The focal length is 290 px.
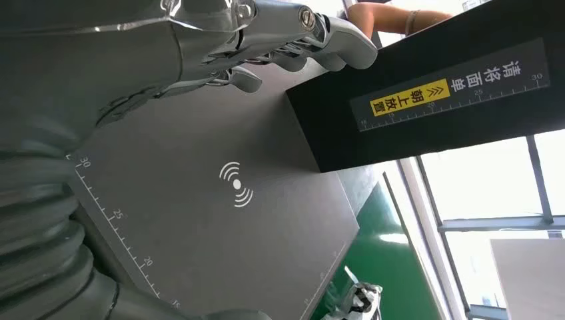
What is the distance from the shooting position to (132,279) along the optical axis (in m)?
0.24

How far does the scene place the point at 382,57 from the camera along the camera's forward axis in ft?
1.21
